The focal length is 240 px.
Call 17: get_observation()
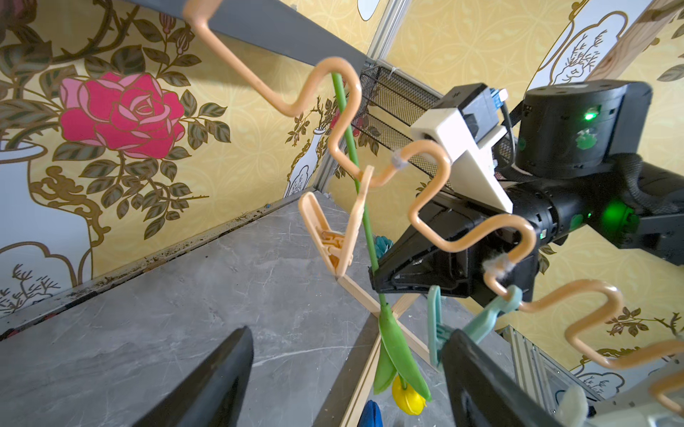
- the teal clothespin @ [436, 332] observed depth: 12.8 cm.
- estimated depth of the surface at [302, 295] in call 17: 48.0 cm.
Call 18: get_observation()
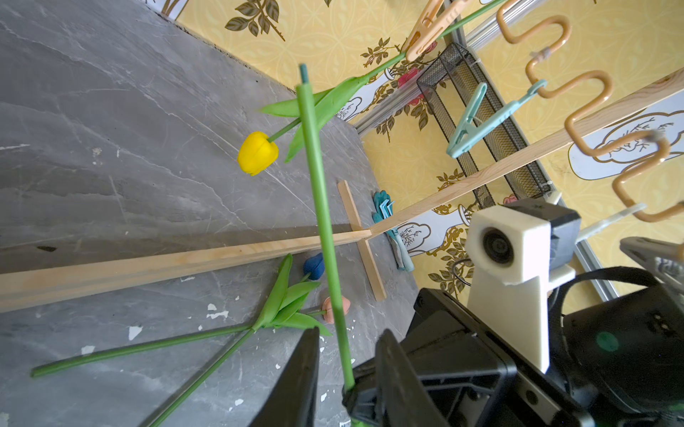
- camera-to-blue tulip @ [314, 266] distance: 37.2 cm.
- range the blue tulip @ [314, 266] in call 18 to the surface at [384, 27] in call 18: 56.1 cm.
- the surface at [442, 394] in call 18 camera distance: 12.6 cm.
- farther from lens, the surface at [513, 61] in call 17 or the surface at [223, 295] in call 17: The surface at [513, 61] in call 17.
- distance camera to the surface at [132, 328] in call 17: 32.5 cm.
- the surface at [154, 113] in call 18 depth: 30.2 cm.
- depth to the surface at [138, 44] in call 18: 32.3 cm.
